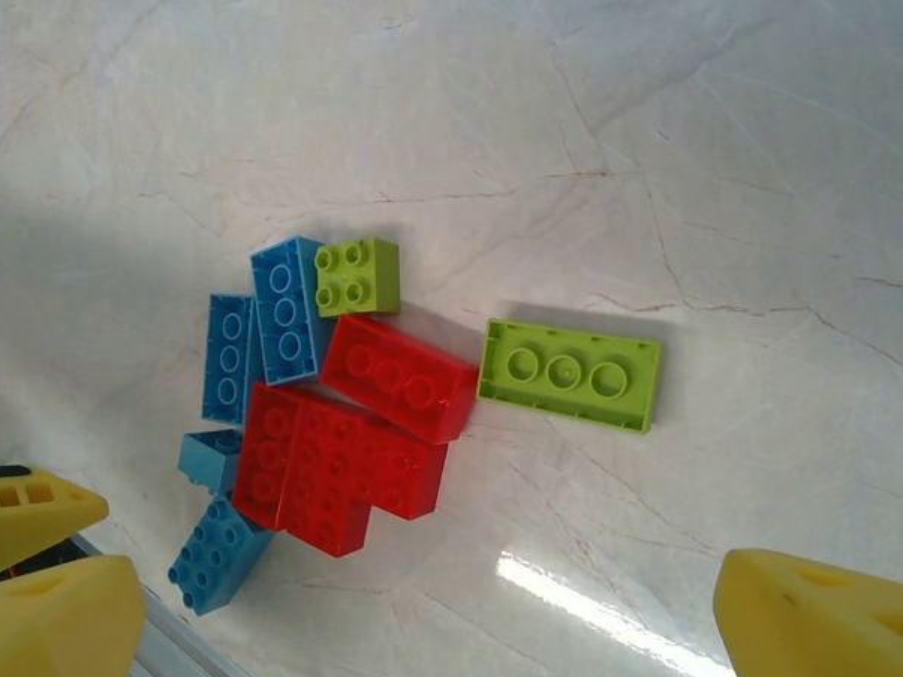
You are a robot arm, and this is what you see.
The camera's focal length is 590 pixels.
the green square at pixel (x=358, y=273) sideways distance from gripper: 1 inch left.
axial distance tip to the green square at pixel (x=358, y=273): 7 inches.
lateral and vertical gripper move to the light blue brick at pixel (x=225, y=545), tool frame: It's 4 inches left and 5 inches down.
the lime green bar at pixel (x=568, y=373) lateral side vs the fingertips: Right.
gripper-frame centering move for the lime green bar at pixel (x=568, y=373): It's 2 inches right and 1 inch down.
